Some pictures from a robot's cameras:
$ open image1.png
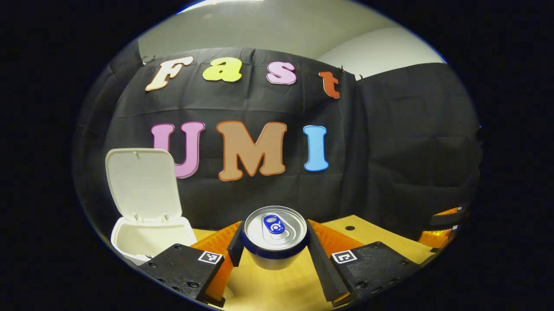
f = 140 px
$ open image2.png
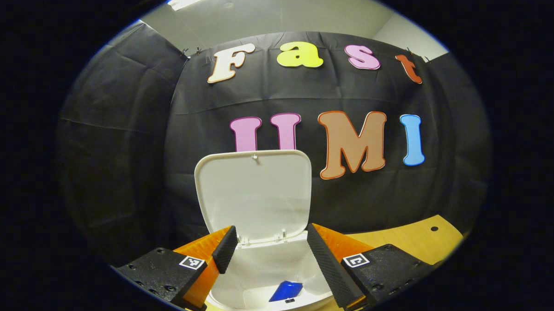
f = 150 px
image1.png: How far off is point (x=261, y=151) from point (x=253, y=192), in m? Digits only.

0.227

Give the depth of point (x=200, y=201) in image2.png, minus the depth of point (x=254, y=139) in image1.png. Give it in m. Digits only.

-0.438

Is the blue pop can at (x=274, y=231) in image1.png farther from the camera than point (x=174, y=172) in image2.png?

No

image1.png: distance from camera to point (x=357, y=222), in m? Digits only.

0.571

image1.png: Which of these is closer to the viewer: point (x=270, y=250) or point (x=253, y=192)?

point (x=270, y=250)

